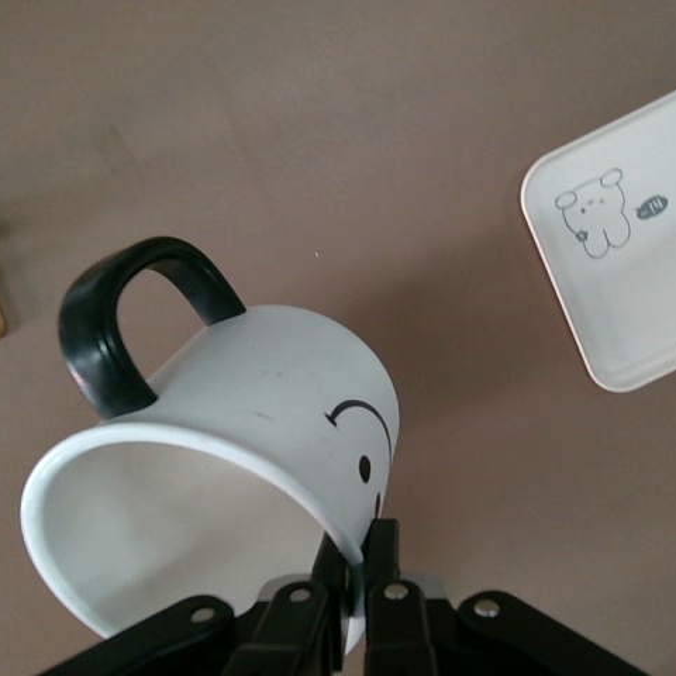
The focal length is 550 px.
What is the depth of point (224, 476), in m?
0.217
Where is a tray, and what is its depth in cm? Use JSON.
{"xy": [644, 211], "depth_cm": 45.7}
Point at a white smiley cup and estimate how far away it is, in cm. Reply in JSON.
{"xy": [213, 478], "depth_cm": 21.2}
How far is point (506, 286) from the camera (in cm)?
46.7
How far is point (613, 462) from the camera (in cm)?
51.7
